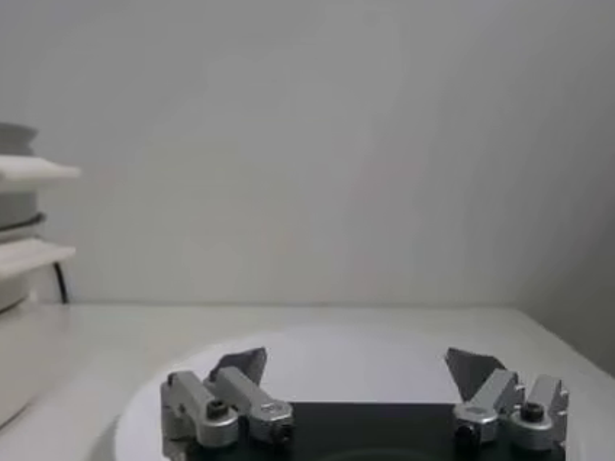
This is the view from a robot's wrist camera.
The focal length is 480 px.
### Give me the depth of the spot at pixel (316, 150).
63 cm.

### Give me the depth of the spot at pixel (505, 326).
57 cm.

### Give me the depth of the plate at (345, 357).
45 cm.

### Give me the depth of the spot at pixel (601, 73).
60 cm.

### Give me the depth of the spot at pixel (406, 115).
62 cm.

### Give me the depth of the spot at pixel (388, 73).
61 cm.

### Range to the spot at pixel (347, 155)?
63 cm.

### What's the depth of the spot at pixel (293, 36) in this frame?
61 cm.

